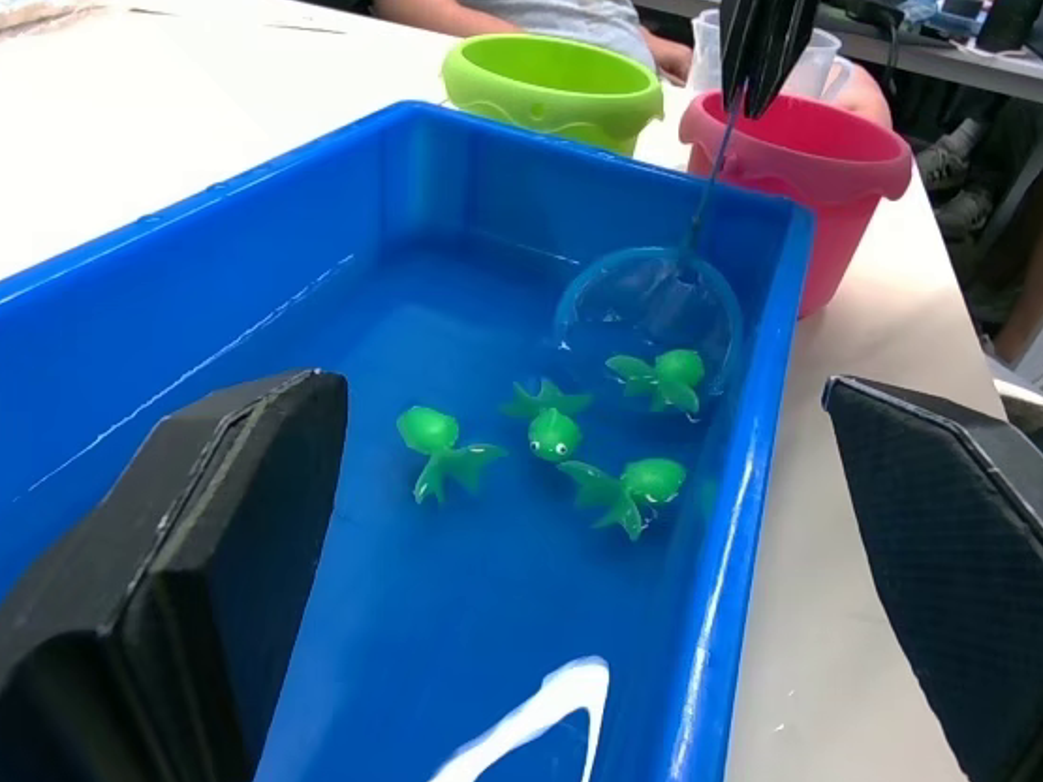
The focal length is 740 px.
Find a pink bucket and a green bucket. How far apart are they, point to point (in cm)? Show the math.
Pink bucket: pixel (842, 164), depth ≈ 32.1 cm
Green bucket: pixel (570, 108), depth ≈ 34.6 cm
Gap across the image ≈ 12.3 cm
Depth gap = 34.6 − 32.1 = 2.5 cm
Distance = √(gap across the image² + depth gap²) = √(12.3² + 2.5²) = 12.6 cm
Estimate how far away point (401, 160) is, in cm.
34.0
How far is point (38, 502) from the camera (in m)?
0.197
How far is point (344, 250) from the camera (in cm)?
31.3
